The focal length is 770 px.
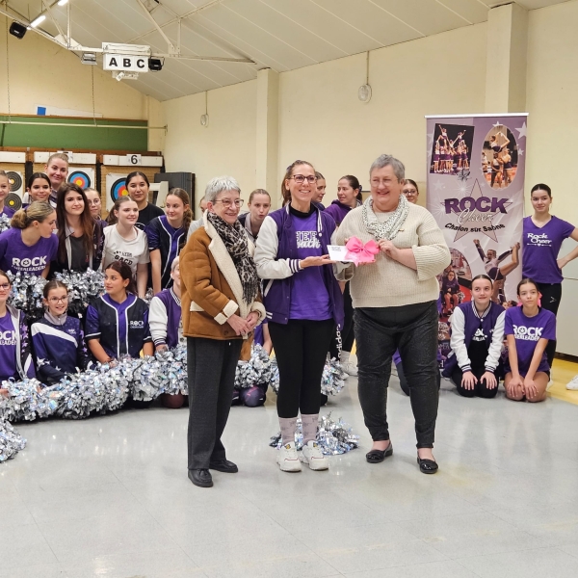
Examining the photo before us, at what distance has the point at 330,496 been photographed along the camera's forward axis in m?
3.35

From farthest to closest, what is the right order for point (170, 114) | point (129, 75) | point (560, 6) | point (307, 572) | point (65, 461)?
point (170, 114)
point (129, 75)
point (560, 6)
point (65, 461)
point (307, 572)

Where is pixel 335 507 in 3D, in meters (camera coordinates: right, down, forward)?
(0.20, 0.92, 3.22)

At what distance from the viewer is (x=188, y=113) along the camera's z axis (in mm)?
14492

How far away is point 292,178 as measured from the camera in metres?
3.58

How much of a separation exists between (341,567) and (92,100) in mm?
14195

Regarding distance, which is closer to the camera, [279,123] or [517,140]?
[517,140]

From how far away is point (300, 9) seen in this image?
9.15 m

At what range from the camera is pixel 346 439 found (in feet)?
13.5

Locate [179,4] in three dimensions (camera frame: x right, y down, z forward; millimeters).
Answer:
(-1511, -3934, 10594)

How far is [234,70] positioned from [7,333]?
865 centimetres

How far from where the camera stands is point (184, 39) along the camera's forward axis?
11.7 metres

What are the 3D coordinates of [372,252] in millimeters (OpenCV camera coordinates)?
(376, -163, 3461)

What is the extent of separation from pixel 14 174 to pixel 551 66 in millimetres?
10322

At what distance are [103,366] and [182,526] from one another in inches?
76.4

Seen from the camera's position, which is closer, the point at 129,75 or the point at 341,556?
the point at 341,556

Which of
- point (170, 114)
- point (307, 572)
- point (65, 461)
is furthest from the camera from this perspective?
point (170, 114)

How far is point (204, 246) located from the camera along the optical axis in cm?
338

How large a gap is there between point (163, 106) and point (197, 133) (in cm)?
176

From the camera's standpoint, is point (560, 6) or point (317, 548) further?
point (560, 6)

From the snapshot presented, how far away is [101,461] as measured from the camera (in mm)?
3771

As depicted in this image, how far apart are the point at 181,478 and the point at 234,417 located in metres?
1.17

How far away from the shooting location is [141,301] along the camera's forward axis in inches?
201
